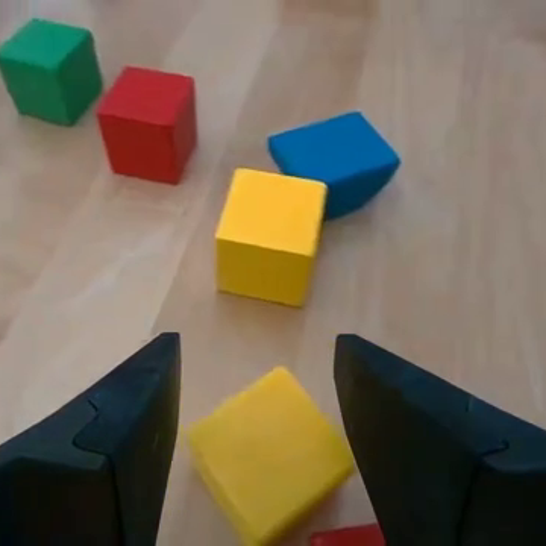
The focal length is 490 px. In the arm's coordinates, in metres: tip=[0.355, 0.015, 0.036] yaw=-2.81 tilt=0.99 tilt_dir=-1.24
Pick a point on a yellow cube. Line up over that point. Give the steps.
Yellow cube: at (267, 452)
Where the gripper would land: (253, 386)
Gap right in the image ≈ 0.003 m
Gap up in the image ≈ -0.016 m
Image right, in the arm's axes = (cos(yaw), sin(yaw)) = (cos(-2.81), sin(-2.81)) = (-0.946, -0.326)
Image up, in the arm's axes = (-sin(yaw), cos(yaw)) = (0.326, -0.946)
Move = gap right × image right + gap up × image up = 0.003 × (-0.946, -0.326) + (-0.016) × (0.326, -0.946) = (-0.008, 0.014) m
New position = tip + move = (0.355, 0.015) + (-0.008, 0.014) = (0.347, 0.029) m
Distance to move = √((-0.008)² + 0.014²) = 0.016 m
Lined up before the move (within 0.02 m)? 0.016 < 0.02, so yes
